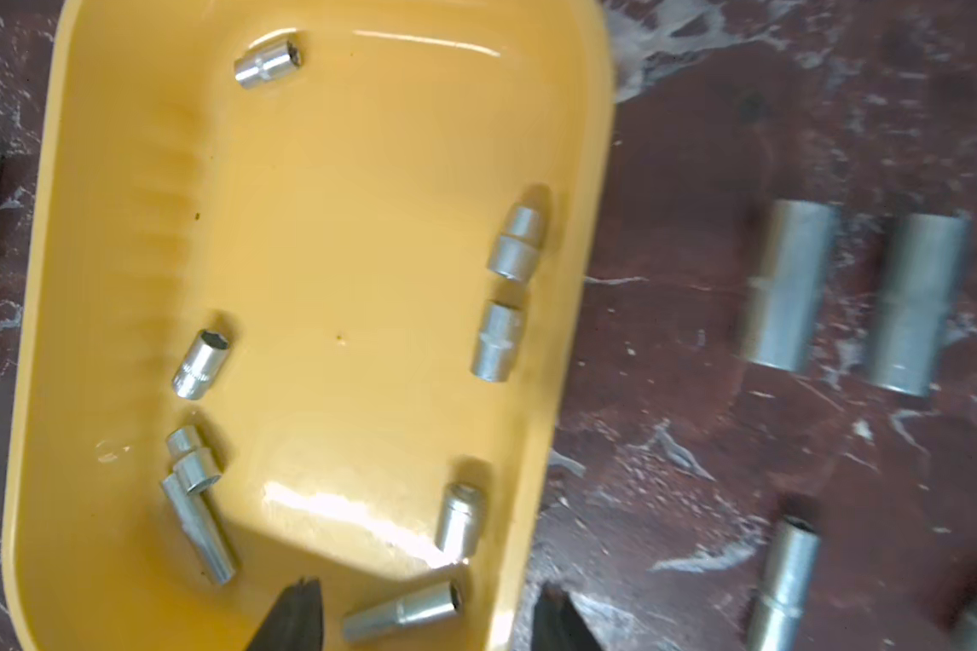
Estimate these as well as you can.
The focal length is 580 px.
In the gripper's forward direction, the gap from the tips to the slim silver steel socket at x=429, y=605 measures 76 millimeters.
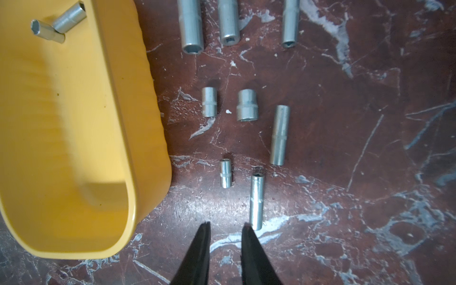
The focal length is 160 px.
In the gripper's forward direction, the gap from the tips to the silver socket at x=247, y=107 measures 66 millimeters.
